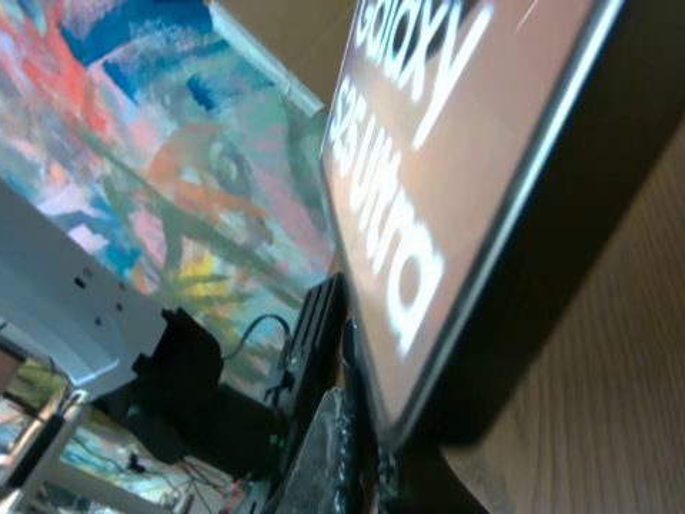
The estimated depth of the spot at (321, 439) from the camera is 3.0 inches.
The distance from the camera to the spot at (630, 387) is 8.9 inches.
The camera's distance to the spot at (221, 23) comes out to 29.1 inches.
Comparing the spot at (334, 437) and the spot at (200, 361), the smaller distance from the camera belongs to the spot at (334, 437).
The scene depth at the spot at (657, 474) is 7.7 inches.
The spot at (548, 350) appears at a camera distance of 10.9 inches.
The estimated distance from the spot at (657, 474) to the spot at (334, 437) is 7.5 inches.
The segment joining the spot at (630, 387) and the spot at (321, 439) has a length of 8.4 inches.
